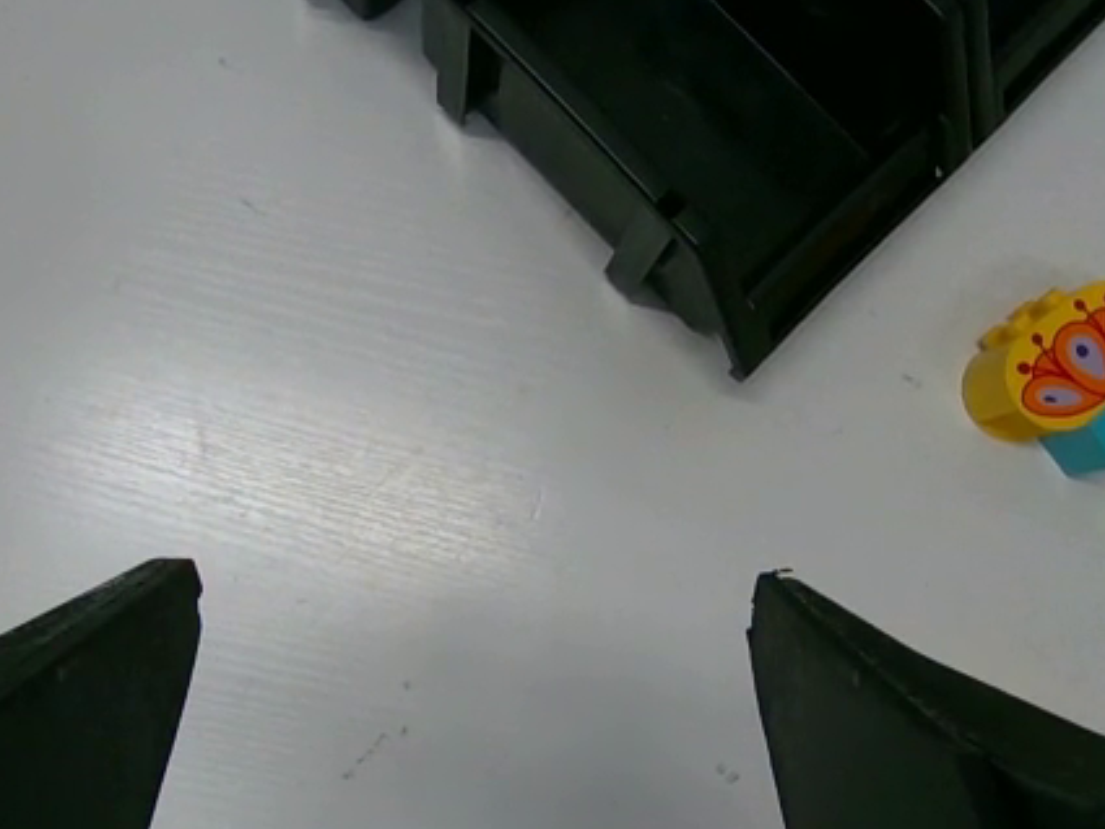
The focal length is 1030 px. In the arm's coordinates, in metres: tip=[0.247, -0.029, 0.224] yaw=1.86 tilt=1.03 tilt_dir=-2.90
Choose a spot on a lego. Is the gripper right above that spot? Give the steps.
Lego: pixel (1049, 370)
Where the gripper would land: (442, 611)
Error right in the picture ≈ 0.209 m
Error up in the picture ≈ 0.085 m
Picture right, in the arm's axes = (cos(yaw), sin(yaw)) = (cos(1.86), sin(1.86)) = (-0.285, 0.958)
Picture up, in the arm's axes = (-sin(yaw), cos(yaw)) = (-0.958, -0.285)
Move = error right × picture right + error up × picture up = 0.209 × (-0.285, 0.958) + 0.085 × (-0.958, -0.285) = (-0.141, 0.176) m
New position = tip + move = (0.247, -0.029) + (-0.141, 0.176) = (0.106, 0.147) m
Length of the move = √((-0.141)² + 0.176²) = 0.226 m
Lined up (within 0.02 m)? 0.226 ≥ 0.02, so no
